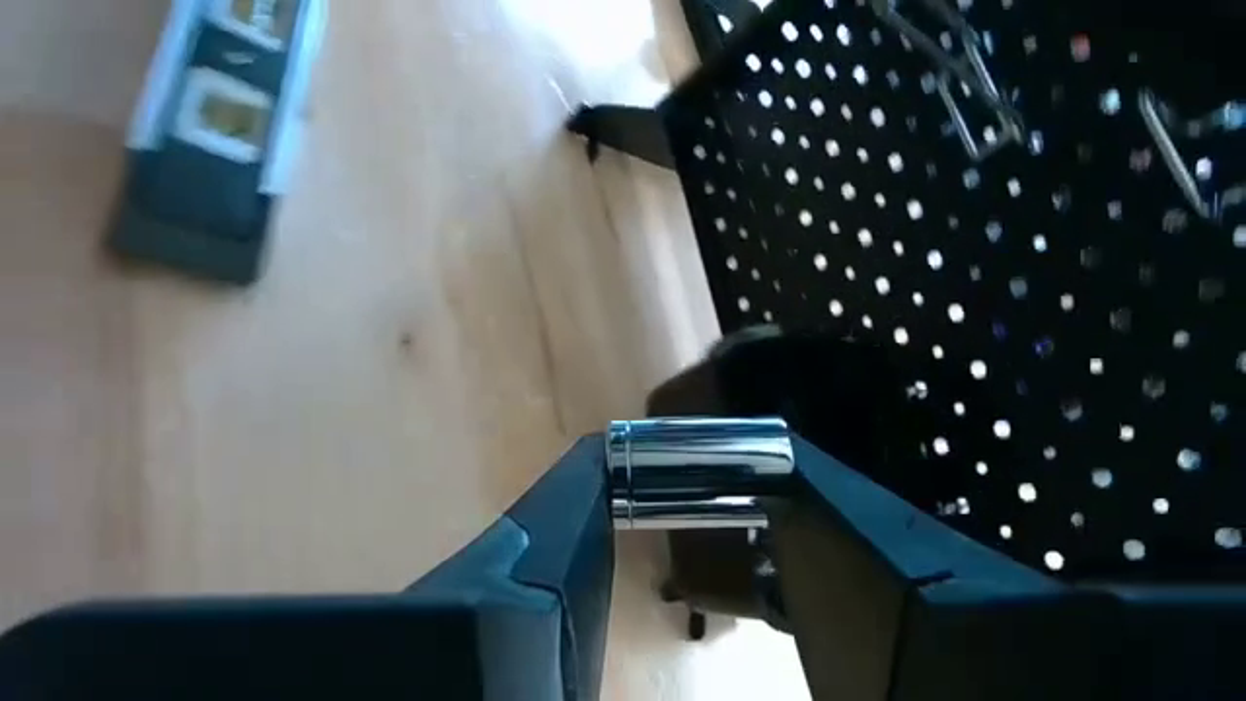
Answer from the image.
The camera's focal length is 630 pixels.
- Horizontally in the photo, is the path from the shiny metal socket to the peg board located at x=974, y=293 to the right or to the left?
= right
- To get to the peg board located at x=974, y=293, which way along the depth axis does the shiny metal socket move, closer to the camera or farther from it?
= farther
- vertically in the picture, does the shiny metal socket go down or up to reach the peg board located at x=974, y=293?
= up
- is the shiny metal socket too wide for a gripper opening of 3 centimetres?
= no
